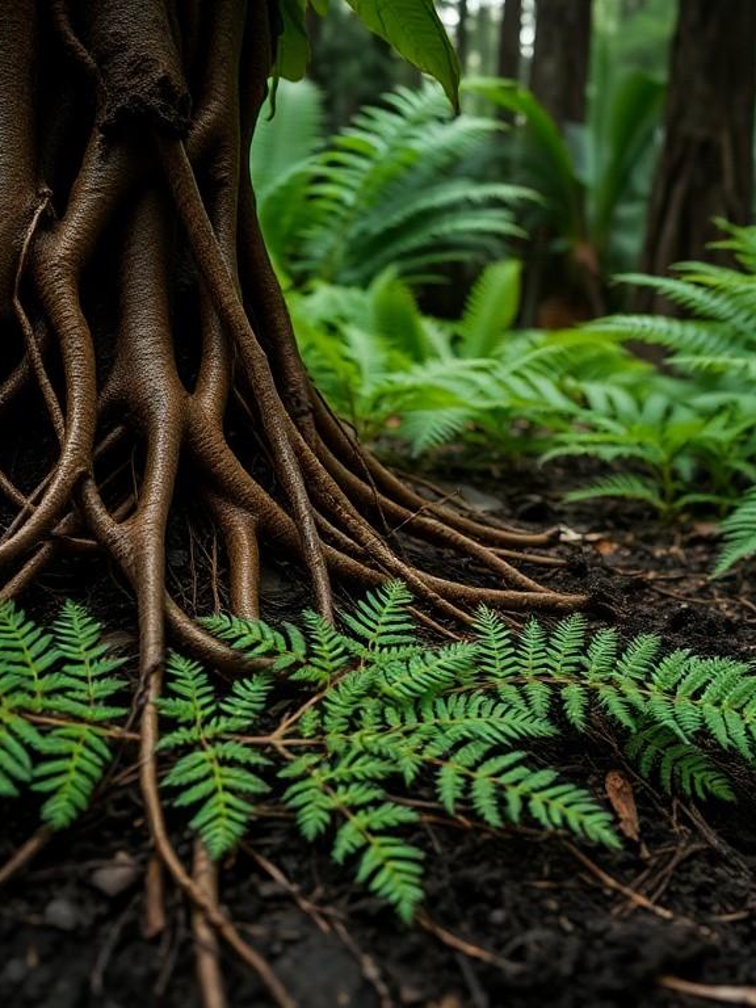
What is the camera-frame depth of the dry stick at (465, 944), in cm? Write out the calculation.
Edges: (414, 918), (512, 972)
Physical size across the view ≈ 14.0 cm
Apparent size = sqrt((512 - 414)^2 + (972 - 918)^2) = 112 px
Focal length ≈ 850 px
Distance from the camera = focal length * physical size / apparent size = 850 * 14.0 / 112 = 106.2 cm
